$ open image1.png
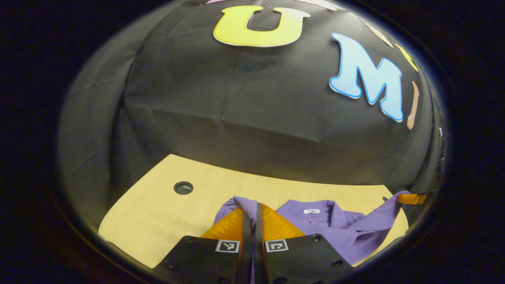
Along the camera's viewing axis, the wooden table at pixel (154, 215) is 7.7 inches out.
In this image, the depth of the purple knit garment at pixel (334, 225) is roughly 9.6 inches.
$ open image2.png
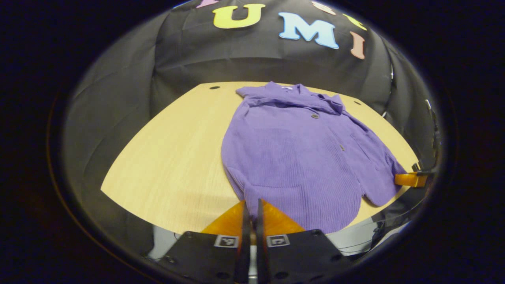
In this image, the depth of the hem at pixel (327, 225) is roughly 4.6 inches.
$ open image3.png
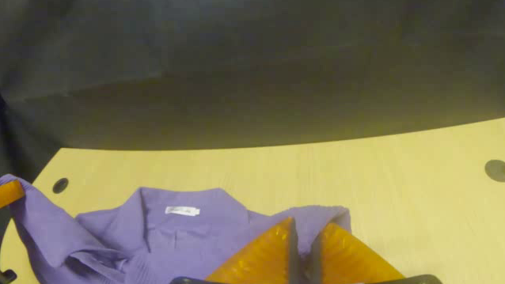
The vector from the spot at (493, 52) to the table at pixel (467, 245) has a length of 13.2 inches.
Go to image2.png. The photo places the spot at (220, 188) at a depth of 7.1 inches.
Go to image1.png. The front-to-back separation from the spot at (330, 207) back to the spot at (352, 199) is 1.9 inches.
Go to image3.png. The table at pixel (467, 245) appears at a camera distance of 7.8 inches.
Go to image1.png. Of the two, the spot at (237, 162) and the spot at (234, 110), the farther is the spot at (237, 162).
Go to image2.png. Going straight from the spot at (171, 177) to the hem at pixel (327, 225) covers 10.5 inches.
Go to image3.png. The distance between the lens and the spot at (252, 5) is 10.6 inches.
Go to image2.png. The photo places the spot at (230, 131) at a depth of 11.2 inches.
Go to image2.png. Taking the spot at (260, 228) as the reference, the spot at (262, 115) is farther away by 10.3 inches.
